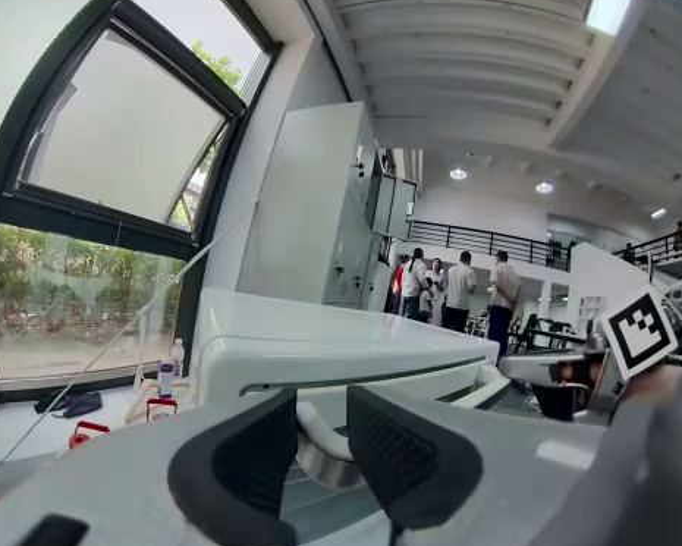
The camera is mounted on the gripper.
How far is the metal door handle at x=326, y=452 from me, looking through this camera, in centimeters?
Roughly 9.0 cm from the viewpoint.
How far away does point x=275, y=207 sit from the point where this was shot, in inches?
It's 35.7 in away.
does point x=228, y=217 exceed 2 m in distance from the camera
No.
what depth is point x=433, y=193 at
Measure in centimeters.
Around 619.8 cm.
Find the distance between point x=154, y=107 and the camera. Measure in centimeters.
It's roughly 65.8 cm from the lens.
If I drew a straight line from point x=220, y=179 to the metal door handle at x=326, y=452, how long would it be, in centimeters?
Looks like 123.9 cm.
